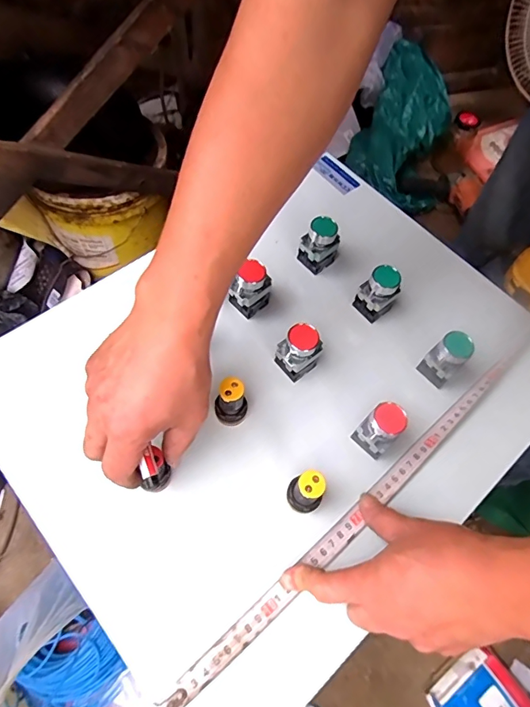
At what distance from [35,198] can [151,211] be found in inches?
8.22

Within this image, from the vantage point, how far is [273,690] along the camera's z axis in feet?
1.070

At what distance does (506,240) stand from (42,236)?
3.001ft

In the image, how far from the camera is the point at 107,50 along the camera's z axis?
25.31 inches

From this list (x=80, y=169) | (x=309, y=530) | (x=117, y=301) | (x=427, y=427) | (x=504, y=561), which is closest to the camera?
(x=504, y=561)

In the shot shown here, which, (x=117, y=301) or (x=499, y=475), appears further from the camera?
(x=117, y=301)

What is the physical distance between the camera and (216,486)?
1.328 feet

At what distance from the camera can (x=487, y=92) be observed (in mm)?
1496

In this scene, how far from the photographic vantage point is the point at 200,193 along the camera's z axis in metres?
0.287

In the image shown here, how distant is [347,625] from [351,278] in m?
0.332

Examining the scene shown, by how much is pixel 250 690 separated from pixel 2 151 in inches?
28.51

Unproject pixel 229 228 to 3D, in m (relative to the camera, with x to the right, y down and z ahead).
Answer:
(-0.022, -0.079, 0.287)

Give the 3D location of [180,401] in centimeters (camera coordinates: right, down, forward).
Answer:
(-5.6, 3.2, 30.1)

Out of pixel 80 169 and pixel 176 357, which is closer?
pixel 176 357

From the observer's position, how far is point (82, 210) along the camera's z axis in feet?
2.805

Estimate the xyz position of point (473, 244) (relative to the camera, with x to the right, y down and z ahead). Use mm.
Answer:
(281, -146, 611)

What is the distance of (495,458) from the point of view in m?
0.419

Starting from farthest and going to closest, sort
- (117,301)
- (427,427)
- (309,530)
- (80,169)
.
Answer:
(80,169)
(117,301)
(427,427)
(309,530)

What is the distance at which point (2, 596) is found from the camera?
80.8cm

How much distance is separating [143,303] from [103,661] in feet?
1.894

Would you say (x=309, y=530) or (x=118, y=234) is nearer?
(x=309, y=530)

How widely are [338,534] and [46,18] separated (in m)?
1.313

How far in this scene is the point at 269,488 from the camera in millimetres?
403
